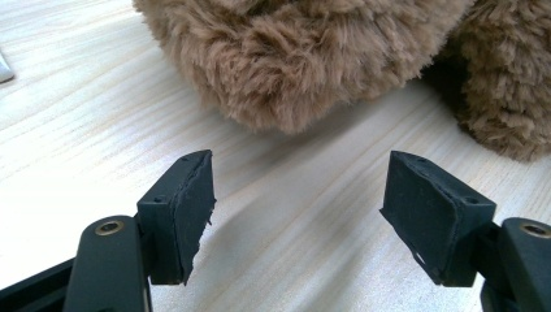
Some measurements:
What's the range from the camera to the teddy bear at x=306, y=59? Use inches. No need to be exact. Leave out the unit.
4

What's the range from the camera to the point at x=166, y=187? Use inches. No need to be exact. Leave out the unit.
3

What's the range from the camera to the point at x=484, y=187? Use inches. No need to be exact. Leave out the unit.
5

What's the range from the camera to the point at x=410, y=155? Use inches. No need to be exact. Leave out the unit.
4

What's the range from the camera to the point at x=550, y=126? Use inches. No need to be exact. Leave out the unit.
5

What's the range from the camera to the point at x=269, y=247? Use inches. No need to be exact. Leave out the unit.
4

